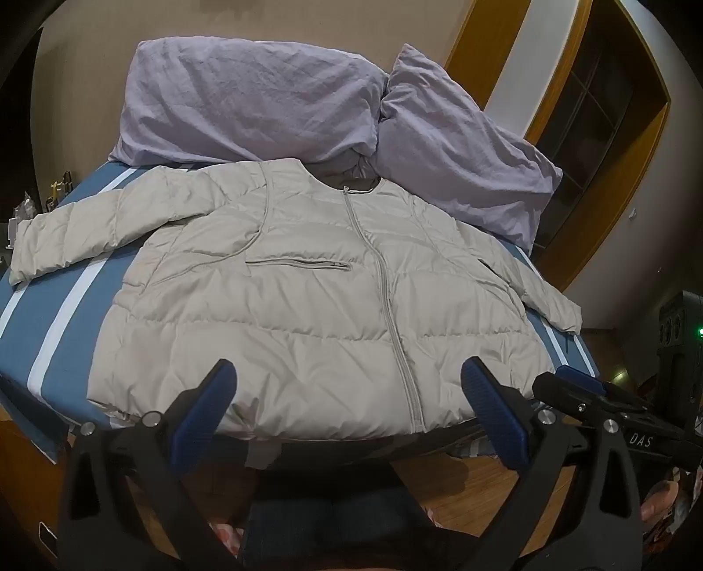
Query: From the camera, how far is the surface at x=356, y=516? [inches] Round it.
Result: 12 inches
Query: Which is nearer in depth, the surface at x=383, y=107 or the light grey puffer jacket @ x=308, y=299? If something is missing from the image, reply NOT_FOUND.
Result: The light grey puffer jacket @ x=308, y=299
